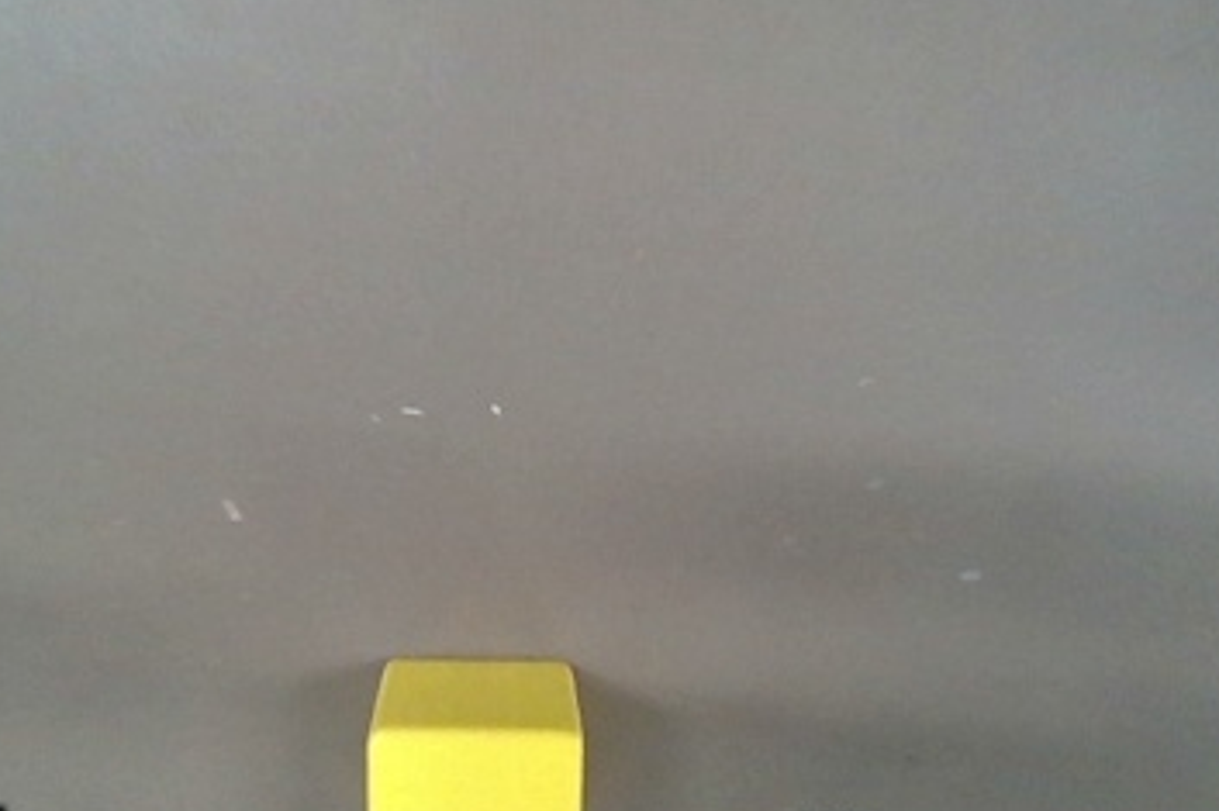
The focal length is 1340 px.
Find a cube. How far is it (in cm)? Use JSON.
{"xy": [474, 792], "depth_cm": 31.5}
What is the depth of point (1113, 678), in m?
0.353
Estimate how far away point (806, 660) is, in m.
0.354
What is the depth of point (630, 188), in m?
0.338
